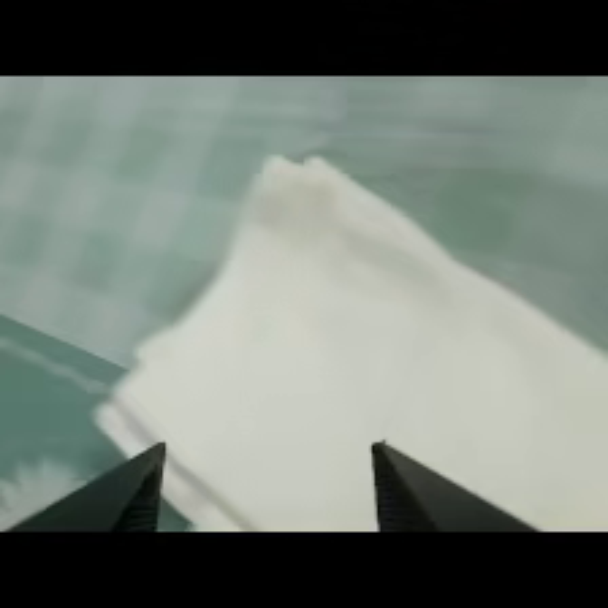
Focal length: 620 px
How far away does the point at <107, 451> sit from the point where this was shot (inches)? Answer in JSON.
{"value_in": 16.3}
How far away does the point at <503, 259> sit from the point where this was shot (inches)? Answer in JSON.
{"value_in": 11.3}
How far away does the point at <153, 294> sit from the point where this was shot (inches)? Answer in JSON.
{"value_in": 16.0}
